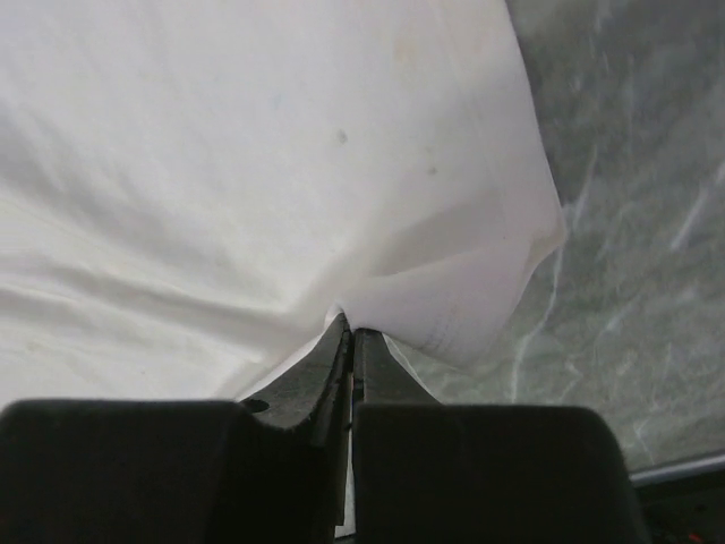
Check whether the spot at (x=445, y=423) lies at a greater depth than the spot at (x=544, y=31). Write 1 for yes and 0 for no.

0

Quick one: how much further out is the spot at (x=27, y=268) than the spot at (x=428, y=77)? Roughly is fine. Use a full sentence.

Compared with the spot at (x=428, y=77), the spot at (x=27, y=268) is farther from the lens by 44 mm.

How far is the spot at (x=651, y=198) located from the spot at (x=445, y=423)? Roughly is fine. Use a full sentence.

The segment joining the spot at (x=651, y=198) and the spot at (x=445, y=423) has a length of 171 mm.

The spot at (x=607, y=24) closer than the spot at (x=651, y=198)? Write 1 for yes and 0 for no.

1

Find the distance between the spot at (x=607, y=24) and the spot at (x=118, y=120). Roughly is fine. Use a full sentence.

The spot at (x=607, y=24) and the spot at (x=118, y=120) are 168 mm apart.

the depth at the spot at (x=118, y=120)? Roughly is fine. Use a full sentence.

The picture puts the spot at (x=118, y=120) at a depth of 159 mm.

